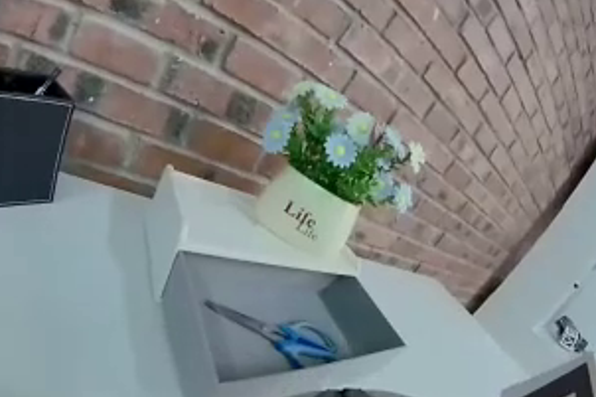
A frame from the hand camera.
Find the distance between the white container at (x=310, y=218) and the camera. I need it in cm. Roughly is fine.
34
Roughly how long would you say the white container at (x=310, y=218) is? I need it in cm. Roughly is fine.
11
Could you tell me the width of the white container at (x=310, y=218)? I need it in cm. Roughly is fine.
7
